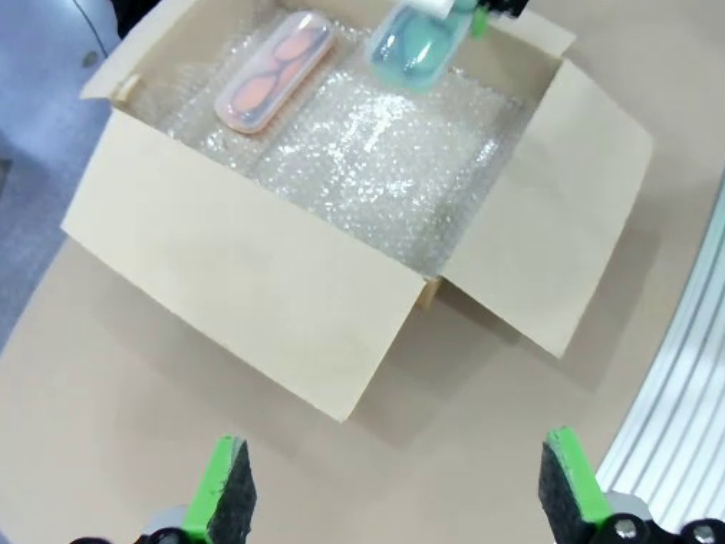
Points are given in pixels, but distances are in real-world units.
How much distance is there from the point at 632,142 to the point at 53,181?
5.768ft

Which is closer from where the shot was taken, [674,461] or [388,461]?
[388,461]

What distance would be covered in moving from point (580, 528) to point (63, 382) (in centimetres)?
53.6

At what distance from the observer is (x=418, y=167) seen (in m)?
0.512

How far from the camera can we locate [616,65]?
54.6cm

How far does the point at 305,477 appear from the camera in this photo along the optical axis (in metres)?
0.443

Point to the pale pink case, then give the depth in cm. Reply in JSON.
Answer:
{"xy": [272, 73], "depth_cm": 53.3}

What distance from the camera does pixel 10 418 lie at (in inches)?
18.71

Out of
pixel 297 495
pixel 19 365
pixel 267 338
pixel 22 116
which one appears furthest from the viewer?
pixel 22 116

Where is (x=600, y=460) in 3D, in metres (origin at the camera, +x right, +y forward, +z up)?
(0.222, 0.429, -0.174)

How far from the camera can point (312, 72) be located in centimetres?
55.6

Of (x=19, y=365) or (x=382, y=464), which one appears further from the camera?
(x=19, y=365)

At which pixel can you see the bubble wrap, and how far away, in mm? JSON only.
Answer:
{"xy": [359, 152], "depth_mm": 522}

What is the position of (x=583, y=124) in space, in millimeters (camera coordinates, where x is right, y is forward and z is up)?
(193, 420, 133)

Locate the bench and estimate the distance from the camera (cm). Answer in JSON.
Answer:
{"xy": [118, 424], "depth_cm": 46.7}

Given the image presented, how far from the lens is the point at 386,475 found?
1.439 feet

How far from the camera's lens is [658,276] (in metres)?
0.472

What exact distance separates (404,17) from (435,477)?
390 millimetres

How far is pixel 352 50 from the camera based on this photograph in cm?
56.1

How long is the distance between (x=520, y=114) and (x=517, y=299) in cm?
23.7
